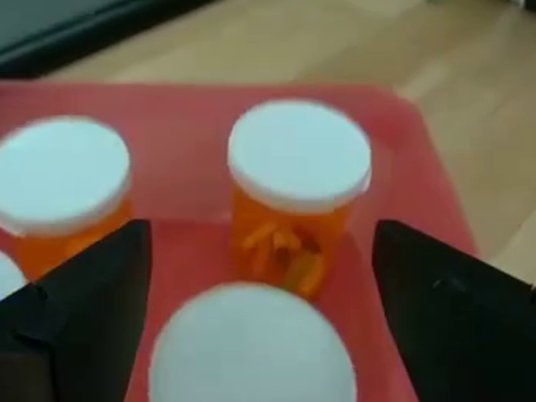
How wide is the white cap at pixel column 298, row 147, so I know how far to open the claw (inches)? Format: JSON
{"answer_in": 1.6}

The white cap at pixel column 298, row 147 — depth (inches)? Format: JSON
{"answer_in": 6.0}

